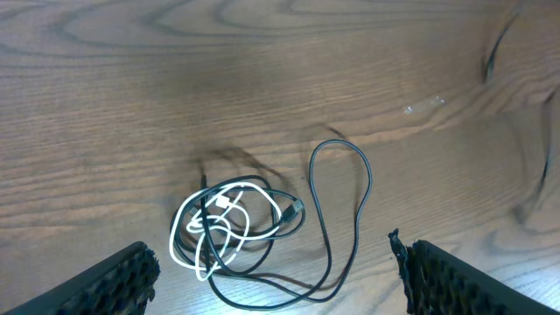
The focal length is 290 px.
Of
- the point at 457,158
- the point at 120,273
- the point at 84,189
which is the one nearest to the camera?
the point at 120,273

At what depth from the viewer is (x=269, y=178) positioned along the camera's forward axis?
0.383 meters

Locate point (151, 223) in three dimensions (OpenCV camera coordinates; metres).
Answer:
(-0.157, 0.079, 0.340)

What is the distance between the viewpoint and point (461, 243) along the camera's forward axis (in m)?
0.432

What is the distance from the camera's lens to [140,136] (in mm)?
356

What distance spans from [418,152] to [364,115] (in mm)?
105

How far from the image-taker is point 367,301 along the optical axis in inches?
15.07

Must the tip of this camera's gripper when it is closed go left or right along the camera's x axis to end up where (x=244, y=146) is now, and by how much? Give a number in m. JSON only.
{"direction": "left", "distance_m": 0.050}

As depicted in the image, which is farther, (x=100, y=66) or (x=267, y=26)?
(x=267, y=26)

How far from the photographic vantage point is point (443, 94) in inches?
18.81

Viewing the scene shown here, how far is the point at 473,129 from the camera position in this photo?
479 mm

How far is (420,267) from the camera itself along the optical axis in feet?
0.280

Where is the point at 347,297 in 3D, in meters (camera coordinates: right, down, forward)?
(0.088, 0.186, 0.378)

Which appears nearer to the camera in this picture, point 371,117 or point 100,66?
point 100,66

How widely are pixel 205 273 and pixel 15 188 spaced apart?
0.764ft

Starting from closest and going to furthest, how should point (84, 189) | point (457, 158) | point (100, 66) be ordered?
point (84, 189) < point (100, 66) < point (457, 158)

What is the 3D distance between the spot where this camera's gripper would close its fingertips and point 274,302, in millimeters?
299

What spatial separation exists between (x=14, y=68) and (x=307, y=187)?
1.277ft

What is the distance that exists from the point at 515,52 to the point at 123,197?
71.1 cm

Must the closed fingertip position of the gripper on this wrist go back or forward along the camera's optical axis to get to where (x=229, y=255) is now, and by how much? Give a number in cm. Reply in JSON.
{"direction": "forward", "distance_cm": 25.8}

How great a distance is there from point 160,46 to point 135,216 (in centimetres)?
22.6

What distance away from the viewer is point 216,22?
409mm

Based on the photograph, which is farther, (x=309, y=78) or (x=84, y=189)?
(x=309, y=78)

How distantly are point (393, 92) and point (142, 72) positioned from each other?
37.2 cm

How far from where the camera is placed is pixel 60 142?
33.4cm

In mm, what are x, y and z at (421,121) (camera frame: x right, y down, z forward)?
(225, -60, 457)

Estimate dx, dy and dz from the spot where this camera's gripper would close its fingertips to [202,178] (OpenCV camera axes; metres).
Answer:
(-0.100, -0.007, 0.267)
